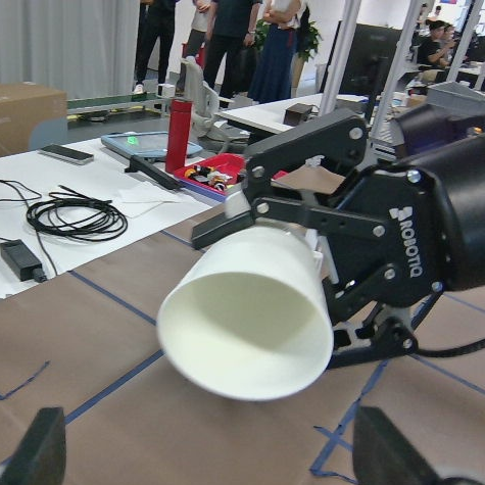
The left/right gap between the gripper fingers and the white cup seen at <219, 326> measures 1.1 centimetres to the right.
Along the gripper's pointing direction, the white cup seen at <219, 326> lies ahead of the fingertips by 11.7 centimetres.
